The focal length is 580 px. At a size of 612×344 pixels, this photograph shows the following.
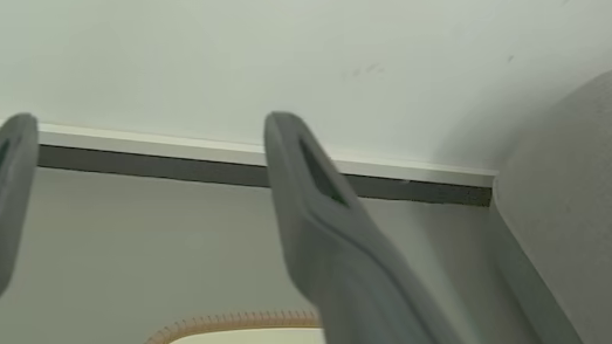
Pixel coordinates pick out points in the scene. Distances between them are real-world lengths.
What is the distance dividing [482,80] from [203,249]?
16.13 inches

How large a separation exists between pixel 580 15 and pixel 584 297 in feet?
1.076

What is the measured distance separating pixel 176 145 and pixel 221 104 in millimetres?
81

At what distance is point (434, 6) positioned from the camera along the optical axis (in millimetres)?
695

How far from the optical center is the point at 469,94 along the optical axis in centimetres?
80.6

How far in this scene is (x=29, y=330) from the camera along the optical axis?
539mm

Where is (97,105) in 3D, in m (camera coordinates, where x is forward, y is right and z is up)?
(0.653, -0.244, 0.075)

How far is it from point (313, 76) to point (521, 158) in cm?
25.3

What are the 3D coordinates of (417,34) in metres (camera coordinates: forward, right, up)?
(0.716, 0.128, 0.163)

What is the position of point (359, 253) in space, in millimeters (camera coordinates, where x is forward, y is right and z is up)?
(89, 7, -11)

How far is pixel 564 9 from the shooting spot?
0.751 metres

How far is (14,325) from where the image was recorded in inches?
21.07

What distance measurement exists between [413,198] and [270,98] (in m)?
0.293

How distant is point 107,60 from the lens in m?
0.616

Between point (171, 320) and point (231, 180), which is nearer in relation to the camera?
point (171, 320)

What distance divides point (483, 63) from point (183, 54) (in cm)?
37.5

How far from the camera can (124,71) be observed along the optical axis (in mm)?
632

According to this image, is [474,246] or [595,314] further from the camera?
[474,246]

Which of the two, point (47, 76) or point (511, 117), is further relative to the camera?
point (511, 117)

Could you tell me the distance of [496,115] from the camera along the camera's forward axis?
84.3 cm

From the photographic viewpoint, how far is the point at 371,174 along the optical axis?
0.850 m
